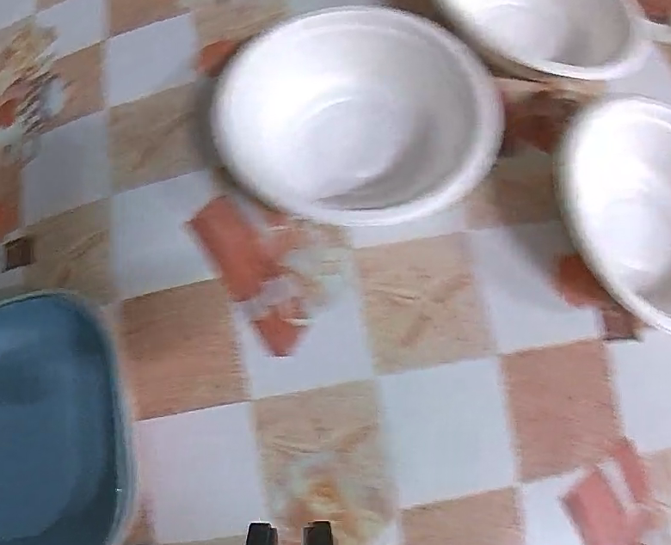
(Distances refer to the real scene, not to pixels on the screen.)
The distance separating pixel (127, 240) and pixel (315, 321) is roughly 11 cm.
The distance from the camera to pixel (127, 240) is 28 cm.
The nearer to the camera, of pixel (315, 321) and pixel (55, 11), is pixel (315, 321).
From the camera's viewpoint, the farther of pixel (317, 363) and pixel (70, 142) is pixel (70, 142).
